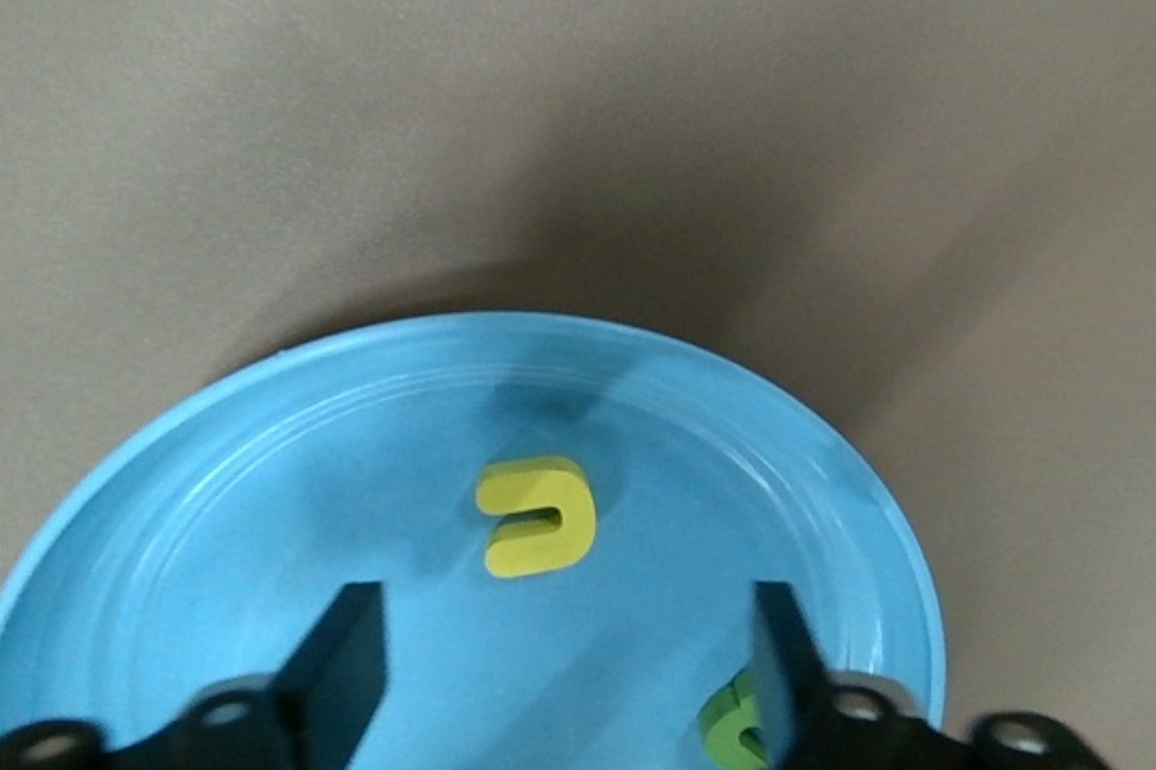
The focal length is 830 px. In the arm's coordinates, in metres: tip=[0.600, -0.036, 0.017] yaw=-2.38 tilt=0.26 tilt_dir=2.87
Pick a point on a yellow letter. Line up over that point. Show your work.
Yellow letter: at (538, 514)
Going straight down, the gripper lands at: (562, 563)
Offset right in the picture: about -0.005 m
Offset up in the picture: about 0.013 m
Picture right, in the arm's axes = (cos(yaw), sin(yaw)) = (cos(-2.38), sin(-2.38)) = (-0.724, -0.690)
Picture up, in the arm's axes = (-sin(yaw), cos(yaw)) = (0.690, -0.724)
Move = offset right * picture right + offset up * picture up = -0.005 * (-0.724, -0.690) + 0.013 * (0.690, -0.724) = (0.013, -0.006) m
Goal = tip + move = (0.600, -0.036) + (0.013, -0.006) = (0.613, -0.042) m
Length of the move = sqrt(0.013^2 + (-0.006)^2) = 0.014 m
Lined up before the move (within 0.02 m)? 0.014 < 0.02, so yes
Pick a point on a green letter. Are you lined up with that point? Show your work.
Green letter: at (733, 724)
Going straight down, the gripper lands at: (562, 563)
Offset right in the picture: about 0.037 m
Offset up in the picture: about -0.045 m
Picture right, in the arm's axes = (cos(yaw), sin(yaw)) = (cos(-2.38), sin(-2.38)) = (-0.724, -0.690)
Picture up, in the arm's axes = (-sin(yaw), cos(yaw)) = (0.690, -0.724)
Move = offset right * picture right + offset up * picture up = 0.037 * (-0.724, -0.690) + (-0.045) * (0.690, -0.724) = (-0.058, 0.007) m
Goal = tip + move = (0.600, -0.036) + (-0.058, 0.007) = (0.542, -0.029) m
Length of the move = sqrt((-0.058)^2 + 0.007^2) = 0.058 m
Lined up (within 0.02 m)? 0.058 >= 0.02, so no
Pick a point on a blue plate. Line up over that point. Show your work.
Blue plate: at (187, 507)
Going straight down, the gripper lands at: (562, 563)
Offset right in the picture: about -0.073 m
Offset up in the picture: about 0.023 m
Picture right, in the arm's axes = (cos(yaw), sin(yaw)) = (cos(-2.38), sin(-2.38)) = (-0.724, -0.690)
Picture up, in the arm's axes = (-sin(yaw), cos(yaw)) = (0.690, -0.724)
Move = offset right * picture right + offset up * picture up = -0.073 * (-0.724, -0.690) + 0.023 * (0.690, -0.724) = (0.069, 0.034) m
Goal = tip + move = (0.600, -0.036) + (0.069, 0.034) = (0.669, -0.002) m
Length of the move = sqrt(0.069^2 + 0.034^2) = 0.077 m
Lined up before the move (within 0.02 m)? 0.077 >= 0.02, so no
